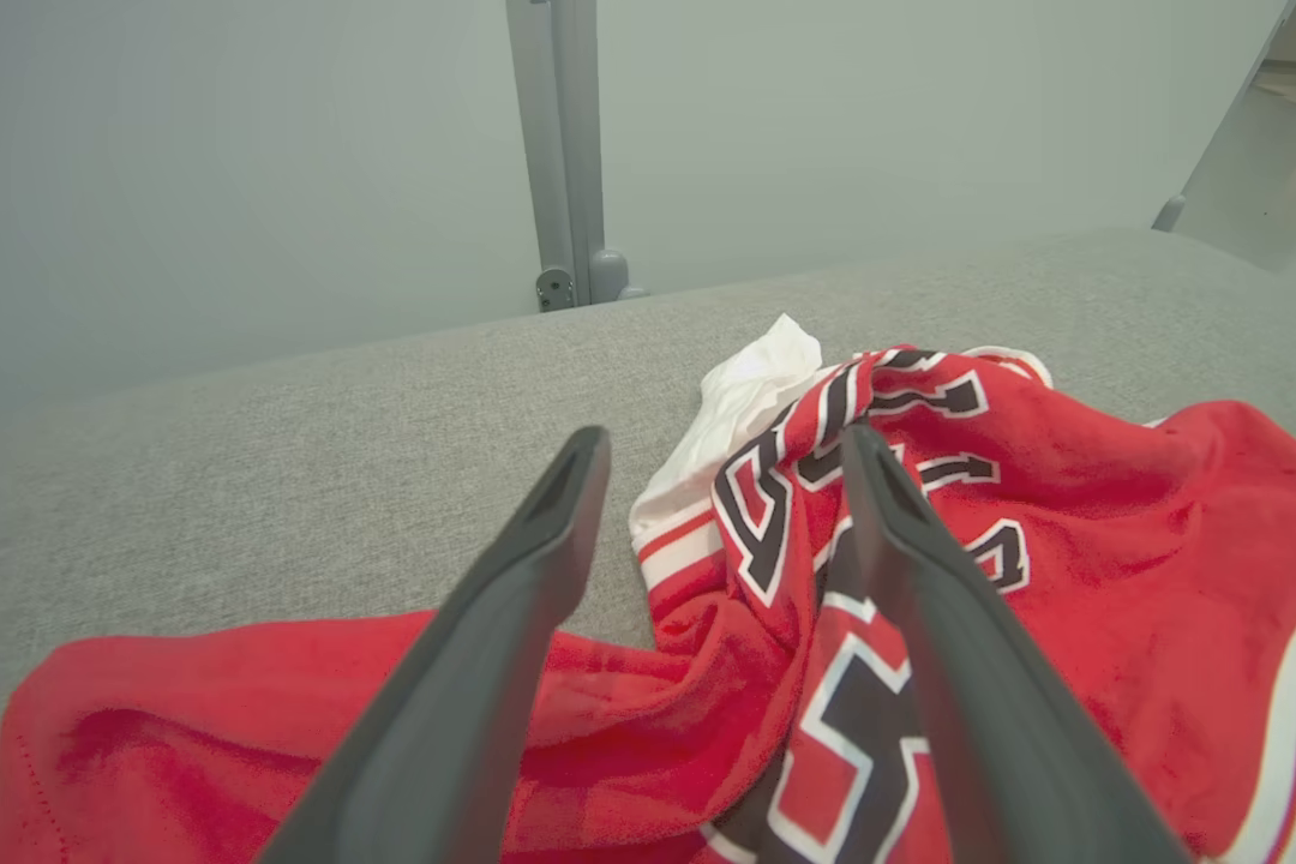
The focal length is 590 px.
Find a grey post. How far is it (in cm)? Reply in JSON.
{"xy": [564, 145], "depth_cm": 53.5}
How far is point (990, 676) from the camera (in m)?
0.064
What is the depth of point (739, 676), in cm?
11.5
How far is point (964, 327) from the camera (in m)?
0.320
